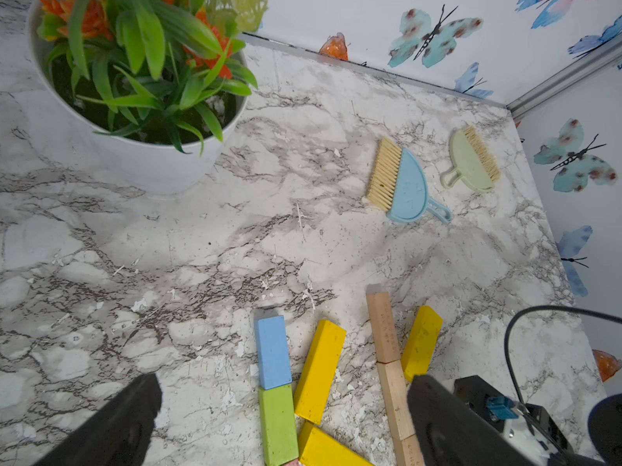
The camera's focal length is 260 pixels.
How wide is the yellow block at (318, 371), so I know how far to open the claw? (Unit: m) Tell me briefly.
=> About 0.034 metres across.
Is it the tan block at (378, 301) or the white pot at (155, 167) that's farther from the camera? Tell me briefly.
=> The tan block, by depth.
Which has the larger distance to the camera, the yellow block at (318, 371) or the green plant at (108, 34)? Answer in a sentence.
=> The yellow block is further away.
